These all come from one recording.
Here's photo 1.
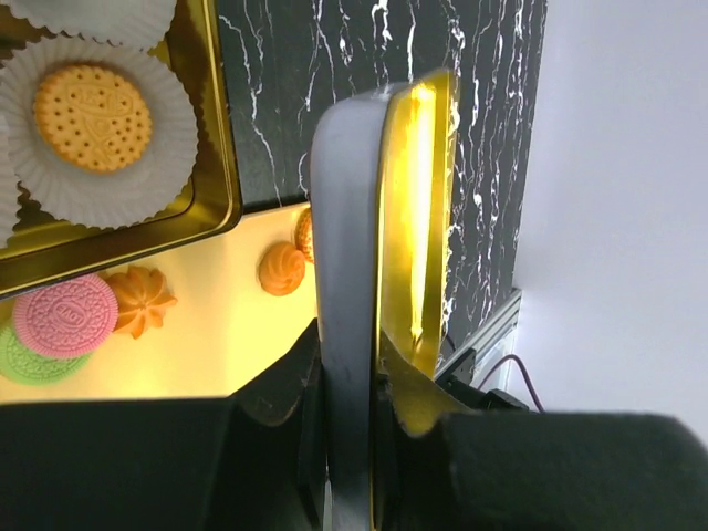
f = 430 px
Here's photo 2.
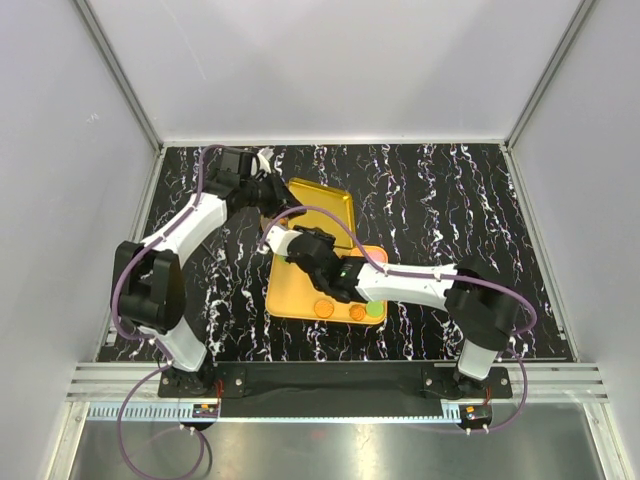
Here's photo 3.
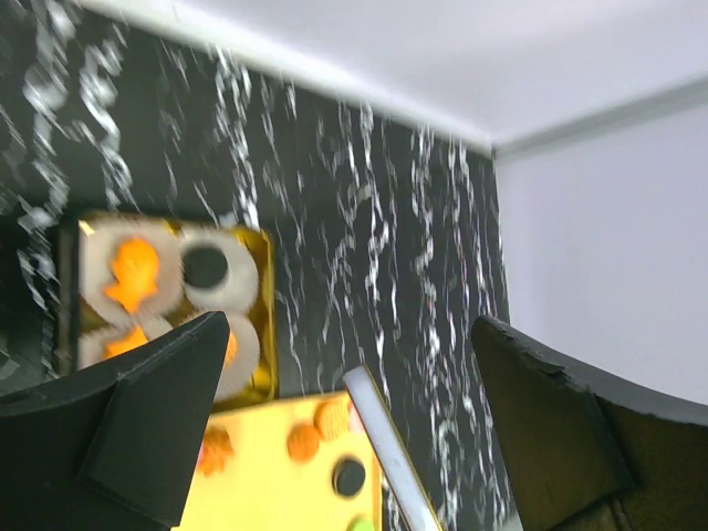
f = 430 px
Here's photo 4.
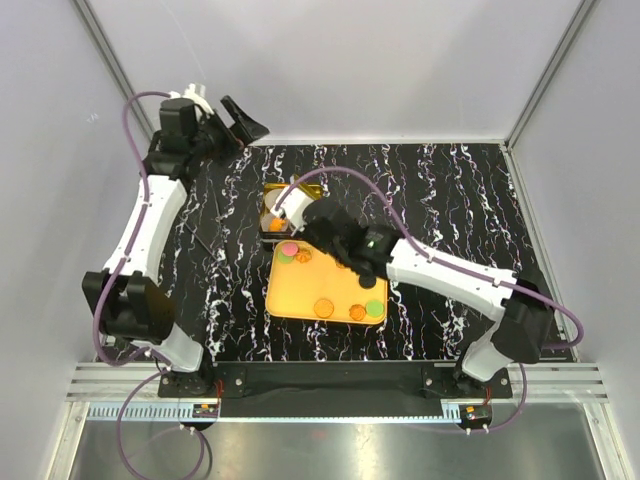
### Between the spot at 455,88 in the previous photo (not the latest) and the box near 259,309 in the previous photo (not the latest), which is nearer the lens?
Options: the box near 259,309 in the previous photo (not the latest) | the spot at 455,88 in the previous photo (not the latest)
the box near 259,309 in the previous photo (not the latest)

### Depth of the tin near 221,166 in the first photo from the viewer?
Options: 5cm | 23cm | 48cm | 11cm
23cm

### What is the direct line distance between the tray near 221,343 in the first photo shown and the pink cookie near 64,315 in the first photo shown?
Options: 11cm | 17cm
11cm

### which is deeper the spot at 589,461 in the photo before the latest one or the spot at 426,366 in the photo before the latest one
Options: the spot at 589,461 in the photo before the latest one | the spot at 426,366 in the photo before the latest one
the spot at 426,366 in the photo before the latest one

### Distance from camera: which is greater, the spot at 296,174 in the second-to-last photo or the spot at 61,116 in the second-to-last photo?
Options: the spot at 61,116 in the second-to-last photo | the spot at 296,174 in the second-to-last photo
the spot at 296,174 in the second-to-last photo

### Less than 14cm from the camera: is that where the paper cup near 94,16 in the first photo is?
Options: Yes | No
No

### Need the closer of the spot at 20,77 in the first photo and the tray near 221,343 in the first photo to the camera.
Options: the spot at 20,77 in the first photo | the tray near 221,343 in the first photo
the spot at 20,77 in the first photo

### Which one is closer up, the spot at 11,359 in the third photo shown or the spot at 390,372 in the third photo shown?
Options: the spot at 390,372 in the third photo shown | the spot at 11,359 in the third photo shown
the spot at 11,359 in the third photo shown

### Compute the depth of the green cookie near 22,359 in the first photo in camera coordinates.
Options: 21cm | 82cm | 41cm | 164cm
21cm

